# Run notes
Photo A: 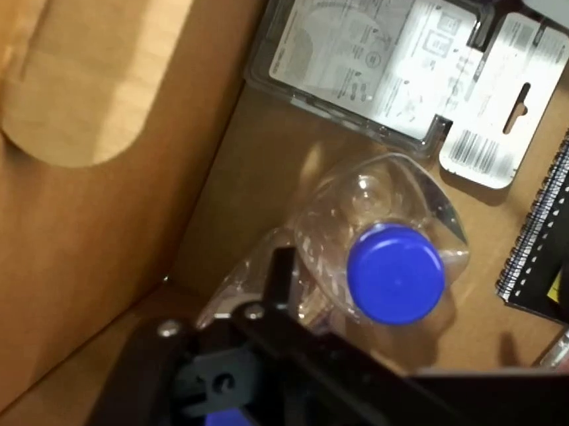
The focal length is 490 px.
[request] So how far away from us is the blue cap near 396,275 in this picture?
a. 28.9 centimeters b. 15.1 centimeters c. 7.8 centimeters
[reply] b
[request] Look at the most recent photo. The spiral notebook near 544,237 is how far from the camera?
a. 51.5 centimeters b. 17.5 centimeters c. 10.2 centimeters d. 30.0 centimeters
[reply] d
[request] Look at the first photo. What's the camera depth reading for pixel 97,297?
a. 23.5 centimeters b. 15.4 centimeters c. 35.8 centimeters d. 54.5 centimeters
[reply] a
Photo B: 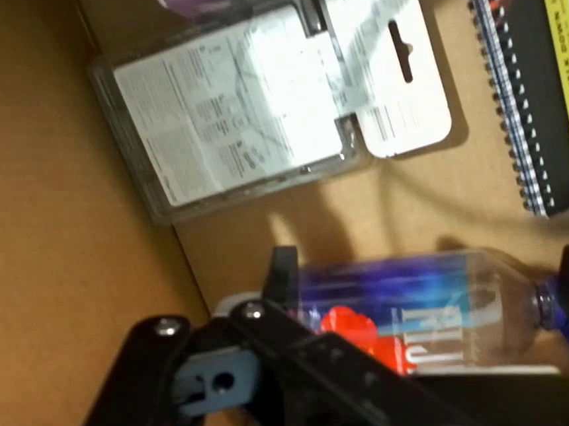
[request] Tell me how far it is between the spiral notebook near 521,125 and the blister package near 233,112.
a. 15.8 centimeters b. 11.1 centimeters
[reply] a
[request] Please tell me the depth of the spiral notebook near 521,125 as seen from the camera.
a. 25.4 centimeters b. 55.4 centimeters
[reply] a
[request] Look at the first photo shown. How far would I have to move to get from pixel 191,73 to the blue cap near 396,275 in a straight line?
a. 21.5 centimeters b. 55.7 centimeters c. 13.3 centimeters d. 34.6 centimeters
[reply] c
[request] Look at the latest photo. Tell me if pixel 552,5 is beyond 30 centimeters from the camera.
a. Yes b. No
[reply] b
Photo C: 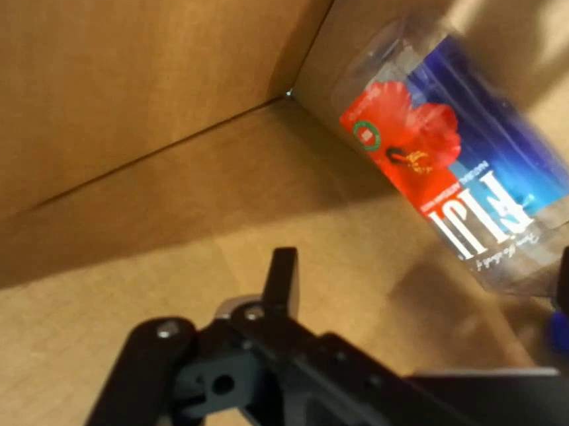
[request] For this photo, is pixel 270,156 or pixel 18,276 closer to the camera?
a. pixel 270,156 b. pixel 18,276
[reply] b
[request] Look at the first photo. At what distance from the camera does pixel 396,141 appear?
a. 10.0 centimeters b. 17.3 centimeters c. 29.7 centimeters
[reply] c
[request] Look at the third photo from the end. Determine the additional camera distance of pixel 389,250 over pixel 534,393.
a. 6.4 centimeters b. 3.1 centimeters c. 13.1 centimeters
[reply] a
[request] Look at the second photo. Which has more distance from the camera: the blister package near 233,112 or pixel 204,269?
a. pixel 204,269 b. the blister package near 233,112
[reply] a
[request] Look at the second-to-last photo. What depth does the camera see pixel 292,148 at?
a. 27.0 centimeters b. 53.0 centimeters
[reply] a
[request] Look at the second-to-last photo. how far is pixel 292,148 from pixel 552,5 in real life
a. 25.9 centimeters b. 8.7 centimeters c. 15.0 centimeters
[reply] c
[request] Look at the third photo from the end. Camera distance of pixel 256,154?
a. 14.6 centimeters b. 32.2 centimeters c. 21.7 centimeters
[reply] b
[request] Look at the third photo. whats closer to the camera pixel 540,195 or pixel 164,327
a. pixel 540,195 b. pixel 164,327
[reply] b
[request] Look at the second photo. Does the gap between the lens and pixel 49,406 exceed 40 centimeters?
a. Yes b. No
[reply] b
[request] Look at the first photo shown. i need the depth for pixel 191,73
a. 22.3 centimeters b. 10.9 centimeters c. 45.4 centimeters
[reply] a
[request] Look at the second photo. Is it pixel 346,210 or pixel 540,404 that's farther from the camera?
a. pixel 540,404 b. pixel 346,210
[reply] b
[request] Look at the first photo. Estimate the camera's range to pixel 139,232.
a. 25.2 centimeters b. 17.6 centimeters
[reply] a
